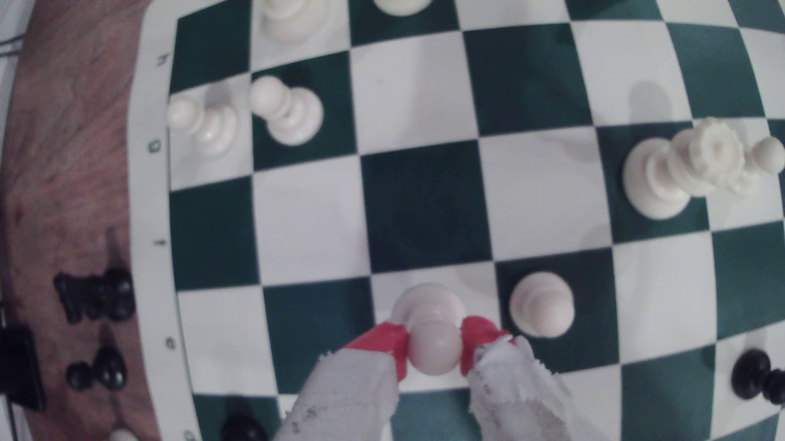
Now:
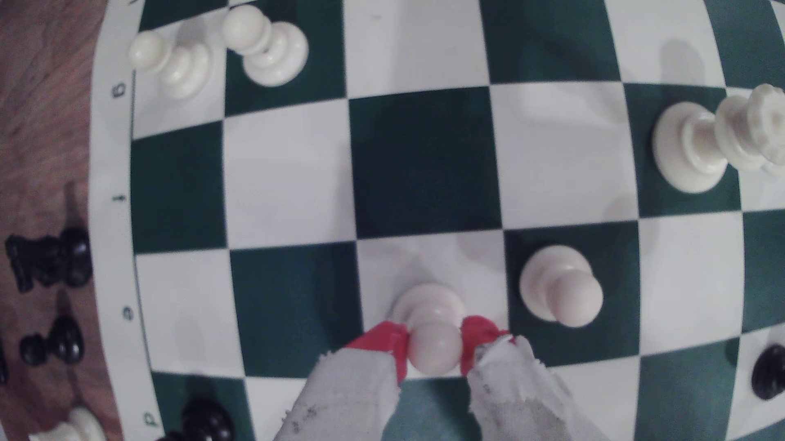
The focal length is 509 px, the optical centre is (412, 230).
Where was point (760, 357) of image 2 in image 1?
[737, 361]
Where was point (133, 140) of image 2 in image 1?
[171, 191]
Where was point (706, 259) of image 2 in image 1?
[678, 276]
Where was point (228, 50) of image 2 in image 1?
[254, 114]
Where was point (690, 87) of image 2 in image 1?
[657, 124]
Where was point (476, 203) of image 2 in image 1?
[470, 240]
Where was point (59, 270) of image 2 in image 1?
[105, 305]
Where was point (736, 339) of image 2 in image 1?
[712, 346]
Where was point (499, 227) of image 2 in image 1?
[490, 259]
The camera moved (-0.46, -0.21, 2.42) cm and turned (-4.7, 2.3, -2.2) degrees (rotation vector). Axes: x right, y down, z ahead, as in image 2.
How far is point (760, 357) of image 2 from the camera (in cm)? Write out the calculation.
In image 1: (737, 361)
Lens distortion: too large to triangulate
Depth by eye ≈ 11.7 cm
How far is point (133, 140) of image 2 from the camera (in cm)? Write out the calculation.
In image 1: (171, 191)
Lens distortion: too large to triangulate
Depth by eye ≈ 13.7 cm
